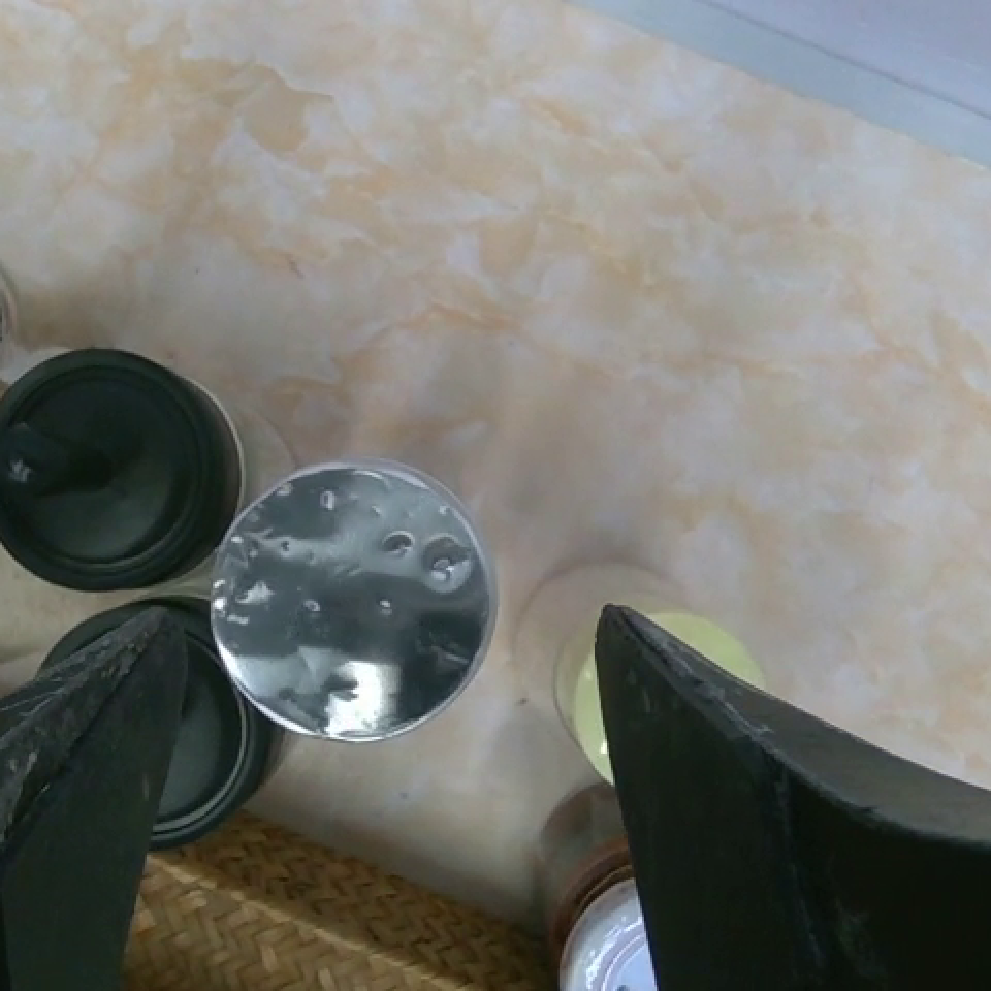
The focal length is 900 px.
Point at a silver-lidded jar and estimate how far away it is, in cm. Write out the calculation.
Location: (356, 589)
Opposite edges: (213, 600), (496, 600)
Apparent size = 496 - 213 = 283 px
Physical size ≈ 5.6 cm
Depth = focal length · physical size / apparent size = 900 · 5.6 / 283 = 17.8 cm
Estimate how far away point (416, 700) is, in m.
0.175
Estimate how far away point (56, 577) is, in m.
0.223
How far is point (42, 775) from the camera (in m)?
0.088
